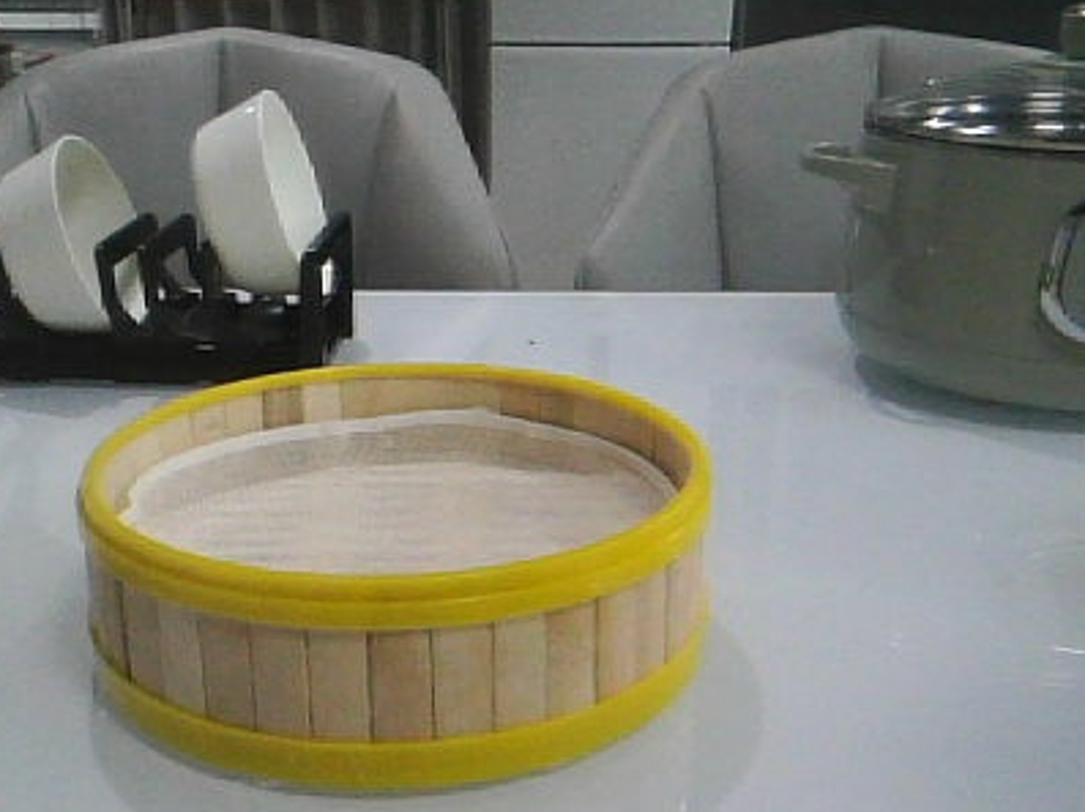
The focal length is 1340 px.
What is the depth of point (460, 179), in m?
1.029
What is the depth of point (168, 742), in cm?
42.2
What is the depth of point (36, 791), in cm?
41.0
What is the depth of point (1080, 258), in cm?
63.5
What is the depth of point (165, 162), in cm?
109.1
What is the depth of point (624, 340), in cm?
85.5
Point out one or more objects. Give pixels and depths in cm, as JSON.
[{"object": "grey armchair", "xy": [722, 179], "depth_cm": 108.0}]
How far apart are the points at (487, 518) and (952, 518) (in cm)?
21.8
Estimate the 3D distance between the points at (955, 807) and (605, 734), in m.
0.106
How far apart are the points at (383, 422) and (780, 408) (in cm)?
25.8
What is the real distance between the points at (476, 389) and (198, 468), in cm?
12.2
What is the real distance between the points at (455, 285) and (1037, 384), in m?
0.454
